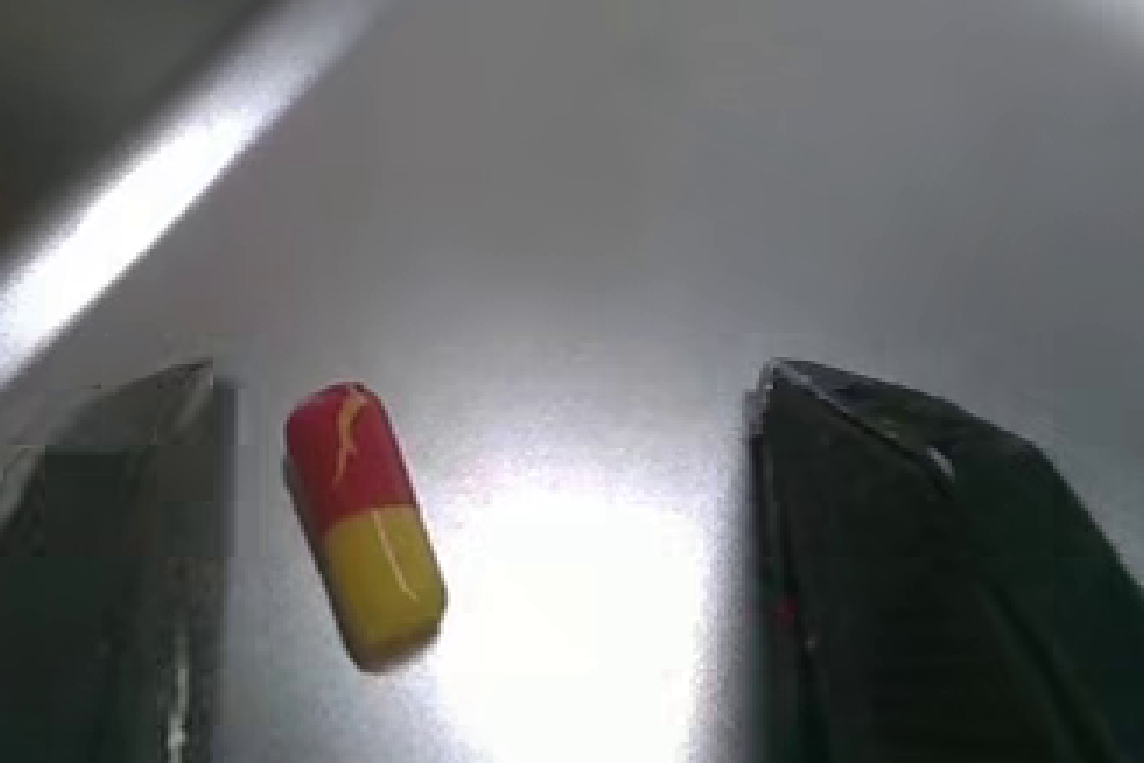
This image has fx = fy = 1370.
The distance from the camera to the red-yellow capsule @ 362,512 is 94 mm.
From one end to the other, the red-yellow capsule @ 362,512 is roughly 19 mm.
